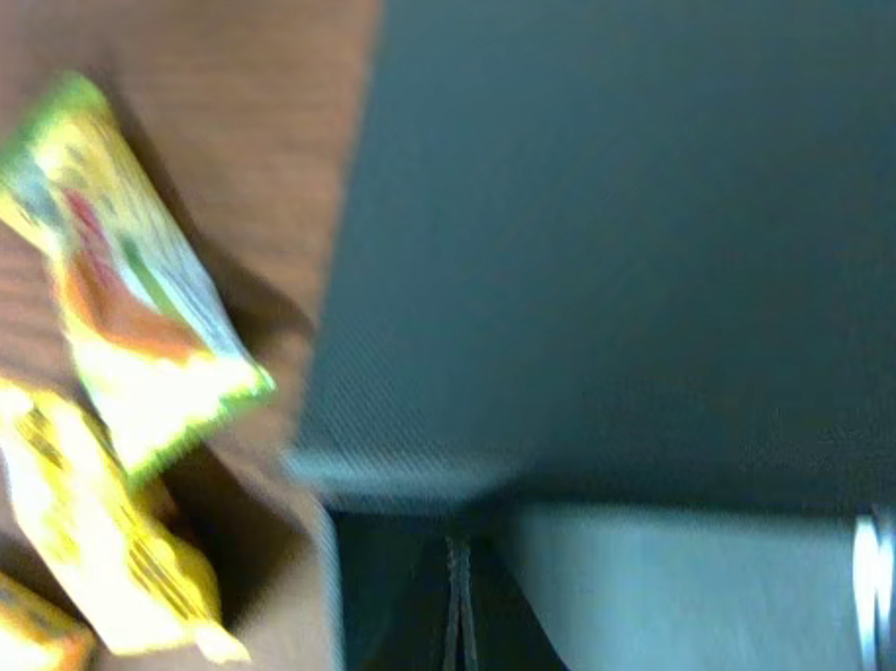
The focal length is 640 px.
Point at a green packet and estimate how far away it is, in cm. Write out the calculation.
Location: (171, 373)
Endpoints: (59, 306), (182, 234)
Apparent size = sqrt((182 - 59)**2 + (306 - 234)**2) = 143 px
Physical size ~ 4.2 cm
Depth = focal length * physical size / apparent size = 640 * 4.2 / 143 = 18.8 cm
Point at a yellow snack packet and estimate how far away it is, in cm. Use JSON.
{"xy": [136, 577], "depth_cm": 18.3}
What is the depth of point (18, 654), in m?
0.22
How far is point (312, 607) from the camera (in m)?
0.20
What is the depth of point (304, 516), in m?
0.20
